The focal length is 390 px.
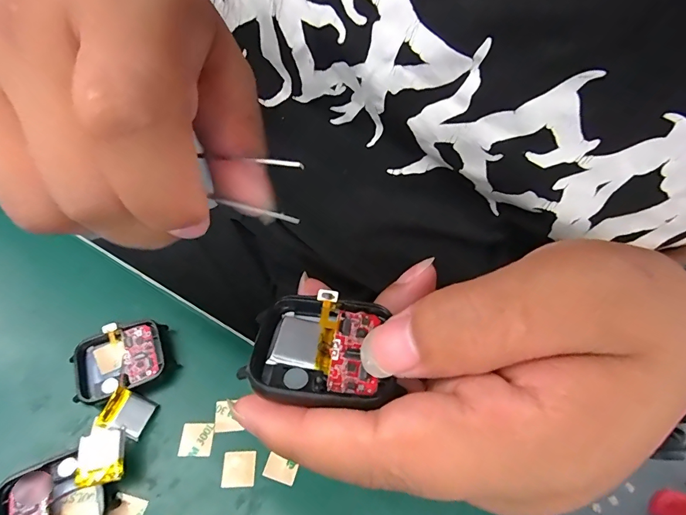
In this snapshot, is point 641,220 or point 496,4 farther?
point 641,220

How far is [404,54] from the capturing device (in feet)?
0.59

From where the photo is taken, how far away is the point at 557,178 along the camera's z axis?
7.04 inches

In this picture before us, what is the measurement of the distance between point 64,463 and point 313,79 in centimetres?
23.1

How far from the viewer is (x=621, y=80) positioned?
0.487 ft

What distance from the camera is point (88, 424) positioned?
7.83 inches

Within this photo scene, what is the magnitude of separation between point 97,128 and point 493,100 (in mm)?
153

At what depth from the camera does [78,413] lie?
0.660 ft

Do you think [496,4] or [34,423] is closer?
[496,4]

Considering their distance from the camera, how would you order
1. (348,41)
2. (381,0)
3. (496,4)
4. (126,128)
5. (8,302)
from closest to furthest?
(126,128) → (496,4) → (381,0) → (348,41) → (8,302)

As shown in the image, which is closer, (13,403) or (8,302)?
(13,403)

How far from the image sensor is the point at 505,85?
165 millimetres

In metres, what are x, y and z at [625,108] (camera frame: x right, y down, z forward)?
(0.111, -0.058, 0.154)

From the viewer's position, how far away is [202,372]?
21.6 cm

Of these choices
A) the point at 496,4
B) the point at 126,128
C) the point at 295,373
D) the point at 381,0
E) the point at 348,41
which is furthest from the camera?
the point at 348,41

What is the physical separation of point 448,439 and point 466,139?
0.469ft

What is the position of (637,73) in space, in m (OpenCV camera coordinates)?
(0.109, -0.068, 0.146)

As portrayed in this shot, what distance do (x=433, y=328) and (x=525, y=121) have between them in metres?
0.12

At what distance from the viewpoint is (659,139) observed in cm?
15.6

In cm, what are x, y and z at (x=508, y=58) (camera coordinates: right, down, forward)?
(6.6, -8.0, 15.8)

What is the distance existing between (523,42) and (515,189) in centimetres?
6.6

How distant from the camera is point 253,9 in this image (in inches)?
8.66

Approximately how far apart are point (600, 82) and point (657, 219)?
0.242 ft
